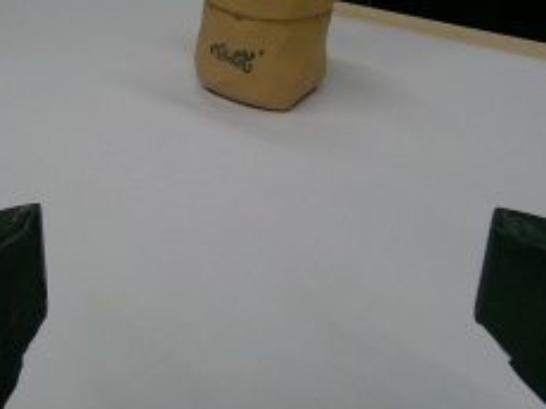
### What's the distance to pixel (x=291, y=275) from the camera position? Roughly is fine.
0.22 meters

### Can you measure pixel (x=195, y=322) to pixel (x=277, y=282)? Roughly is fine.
0.04 meters

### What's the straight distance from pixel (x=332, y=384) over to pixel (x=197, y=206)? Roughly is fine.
0.11 meters

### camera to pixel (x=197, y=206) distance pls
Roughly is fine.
0.25 meters

